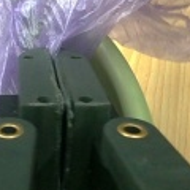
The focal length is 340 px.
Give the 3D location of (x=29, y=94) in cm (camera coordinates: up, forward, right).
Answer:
(0.0, 8.3, -1.6)

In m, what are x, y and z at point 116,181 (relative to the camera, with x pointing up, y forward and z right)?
(-0.017, 0.071, 0.004)

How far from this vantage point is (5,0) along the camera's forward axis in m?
0.104

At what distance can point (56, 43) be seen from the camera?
10.3 centimetres

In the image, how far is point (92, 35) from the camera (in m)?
0.105

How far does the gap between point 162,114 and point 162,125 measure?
12mm

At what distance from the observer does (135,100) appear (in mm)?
104

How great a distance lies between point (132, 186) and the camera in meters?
0.064

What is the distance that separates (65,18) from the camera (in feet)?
0.338

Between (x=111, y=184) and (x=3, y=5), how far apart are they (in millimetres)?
63

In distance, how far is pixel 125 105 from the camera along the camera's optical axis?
0.105 m

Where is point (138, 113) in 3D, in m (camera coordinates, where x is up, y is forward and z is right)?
(-0.005, 0.102, 0.012)

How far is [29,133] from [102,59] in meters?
0.050

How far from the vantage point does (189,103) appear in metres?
0.347

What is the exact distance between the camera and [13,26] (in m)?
0.102

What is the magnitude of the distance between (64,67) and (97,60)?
2.2 centimetres

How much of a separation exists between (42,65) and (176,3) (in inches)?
1.83
